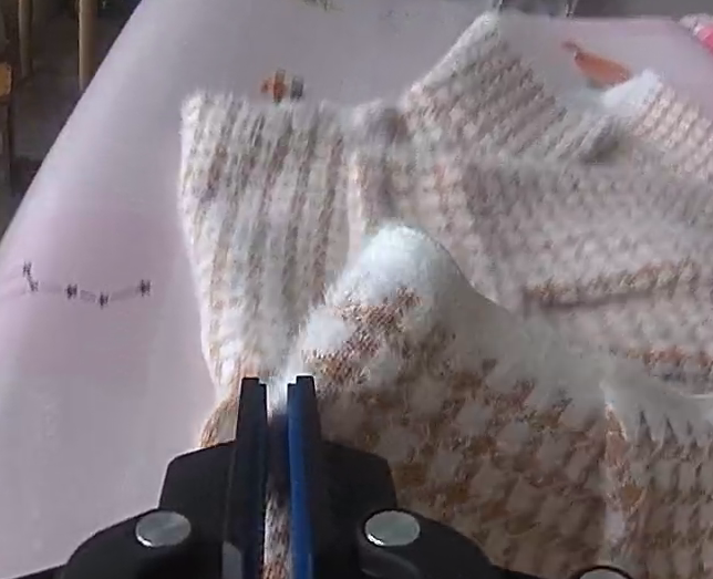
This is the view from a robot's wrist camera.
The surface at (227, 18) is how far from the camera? ~48.8 centimeters
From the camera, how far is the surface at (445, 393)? ~14.0 centimeters
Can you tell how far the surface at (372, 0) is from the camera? ~59.3 centimeters
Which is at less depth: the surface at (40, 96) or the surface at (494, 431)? the surface at (494, 431)
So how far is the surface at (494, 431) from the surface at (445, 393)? ~1.5 centimeters
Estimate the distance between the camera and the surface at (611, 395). ~16.0 centimeters
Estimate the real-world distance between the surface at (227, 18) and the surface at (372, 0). ~16.7 centimeters
